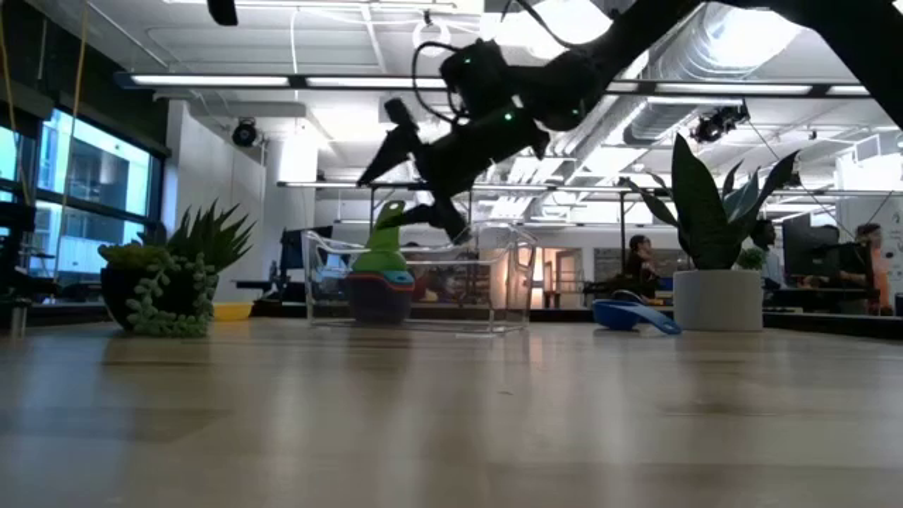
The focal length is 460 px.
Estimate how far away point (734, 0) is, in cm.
48.4
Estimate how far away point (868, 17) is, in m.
0.40
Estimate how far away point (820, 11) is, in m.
0.43
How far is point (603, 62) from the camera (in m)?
0.48
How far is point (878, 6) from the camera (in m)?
0.40
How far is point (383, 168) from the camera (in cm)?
55.4
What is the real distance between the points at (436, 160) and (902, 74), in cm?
42.1
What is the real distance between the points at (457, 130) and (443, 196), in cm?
7.7
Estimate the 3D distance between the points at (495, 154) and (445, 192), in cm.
7.3
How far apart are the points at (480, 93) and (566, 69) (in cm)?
9.4
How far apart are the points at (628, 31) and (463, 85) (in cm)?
17.9
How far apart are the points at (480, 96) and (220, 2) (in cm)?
27.4
